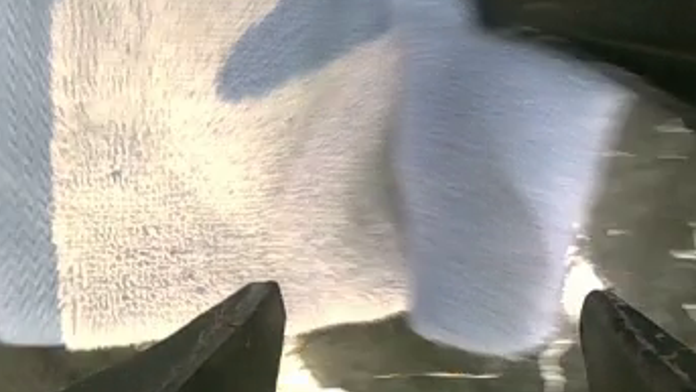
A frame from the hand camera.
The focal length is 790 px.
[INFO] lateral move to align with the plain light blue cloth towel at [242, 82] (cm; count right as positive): -4.5
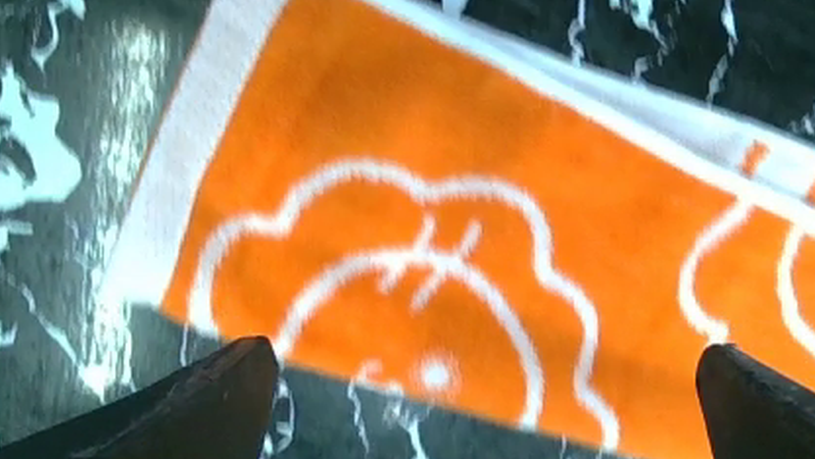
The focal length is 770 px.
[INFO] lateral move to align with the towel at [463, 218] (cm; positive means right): -0.9
